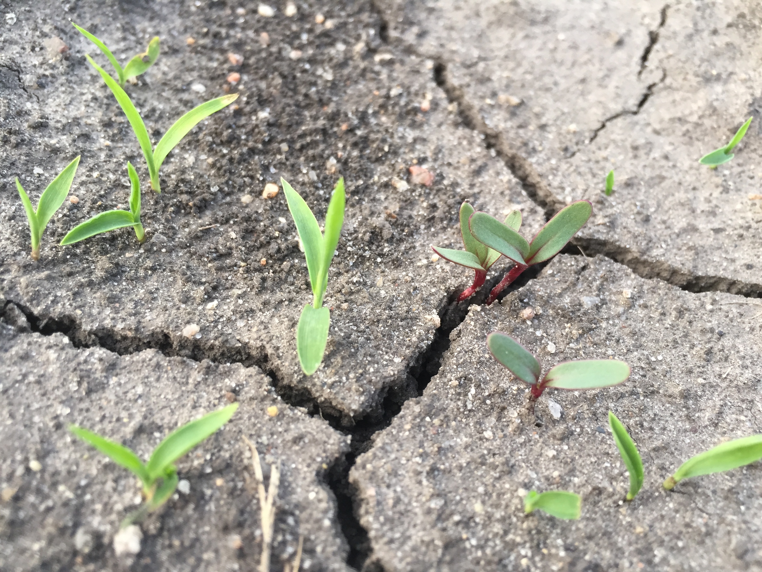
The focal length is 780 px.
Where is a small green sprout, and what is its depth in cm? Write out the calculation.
Location: (317, 270)
Edges: (311, 374), (340, 178)
Apparent size = √((340 - 311)² + (374 - 178)²) = 198 px
Actual size ≈ 3.8 cm
Distance = focal length · actual size / apparent size = 780 · 3.8 / 198 = 15.0 cm
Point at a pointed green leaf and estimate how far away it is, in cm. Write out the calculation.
Location: (186, 439)
Edges: (146, 469), (237, 403)
Apparent size = √((237 - 146)² + (469 - 403)²) = 112 px
Actual size ≈ 1.9 cm
Distance = focal length · actual size / apparent size = 780 · 1.9 / 112 = 13.2 cm
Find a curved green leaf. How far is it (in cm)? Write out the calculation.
Location: (514, 357)
Edges: (489, 335), (537, 378)
Apparent size = √((537 - 489)² + (378 - 335)²) = 64 px
Actual size ≈ 1.2 cm
Distance = focal length · actual size / apparent size = 780 · 1.2 / 64 = 14.6 cm
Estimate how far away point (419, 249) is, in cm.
18.2
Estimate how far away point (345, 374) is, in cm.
15.8
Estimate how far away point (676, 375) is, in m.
0.166
